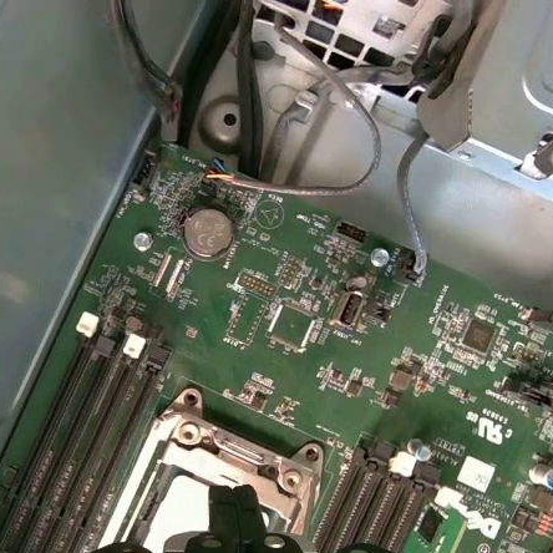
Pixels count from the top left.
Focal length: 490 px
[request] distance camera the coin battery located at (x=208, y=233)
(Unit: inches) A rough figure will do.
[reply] 8 inches
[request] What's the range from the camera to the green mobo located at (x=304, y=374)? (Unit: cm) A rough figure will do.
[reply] 21 centimeters
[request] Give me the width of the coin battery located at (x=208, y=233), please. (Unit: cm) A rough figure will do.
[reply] 2 centimeters
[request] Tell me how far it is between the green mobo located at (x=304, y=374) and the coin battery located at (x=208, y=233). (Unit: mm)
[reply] 72 millimeters
